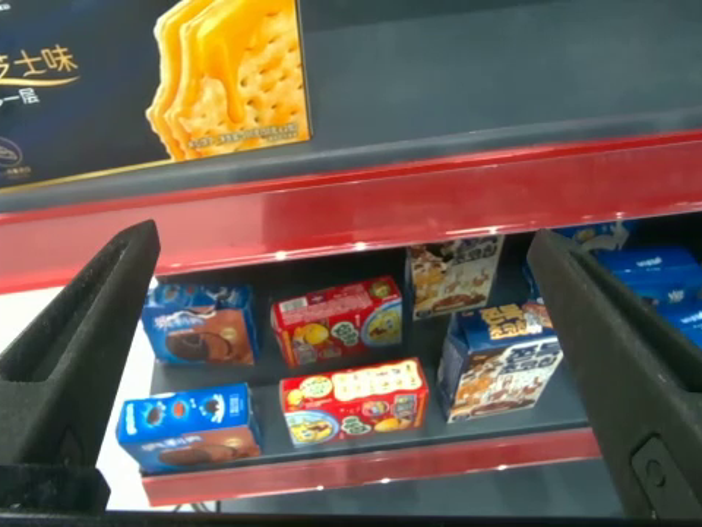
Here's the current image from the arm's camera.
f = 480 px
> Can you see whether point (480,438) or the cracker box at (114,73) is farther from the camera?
Point (480,438)
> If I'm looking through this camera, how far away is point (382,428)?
0.507 m
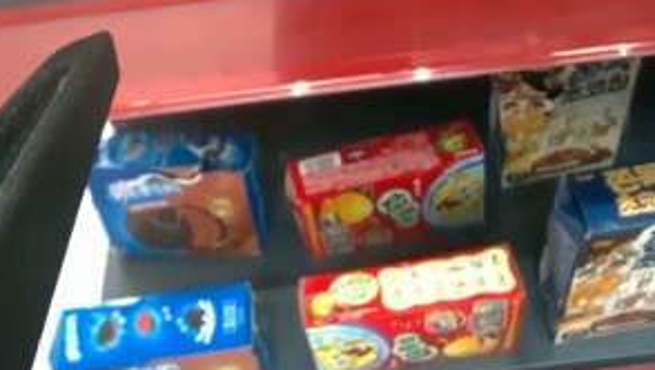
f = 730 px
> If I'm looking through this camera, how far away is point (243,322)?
0.477 m
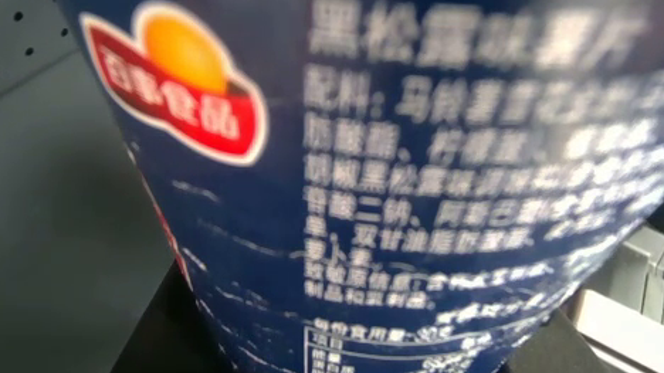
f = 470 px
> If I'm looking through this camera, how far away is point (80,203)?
0.245 m
